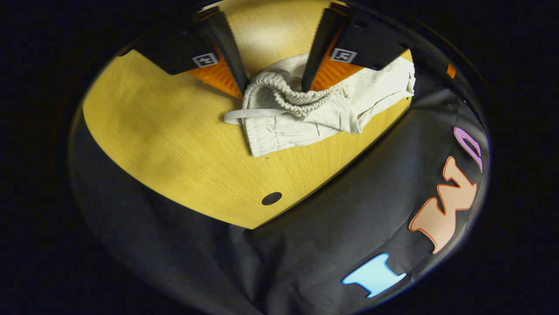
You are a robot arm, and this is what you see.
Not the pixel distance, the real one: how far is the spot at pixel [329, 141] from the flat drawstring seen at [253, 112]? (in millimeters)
205mm.

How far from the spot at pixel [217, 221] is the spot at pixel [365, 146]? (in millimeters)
552mm.

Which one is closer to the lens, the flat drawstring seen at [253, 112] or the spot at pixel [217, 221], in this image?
The flat drawstring seen at [253, 112].

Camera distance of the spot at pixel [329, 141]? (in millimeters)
291mm.

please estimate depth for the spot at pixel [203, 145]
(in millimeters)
172mm.

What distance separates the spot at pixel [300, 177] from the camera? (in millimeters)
319mm.

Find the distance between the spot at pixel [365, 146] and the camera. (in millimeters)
396mm.

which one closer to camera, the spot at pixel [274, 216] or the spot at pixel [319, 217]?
The spot at pixel [319, 217].

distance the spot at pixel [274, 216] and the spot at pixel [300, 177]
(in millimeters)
170mm.

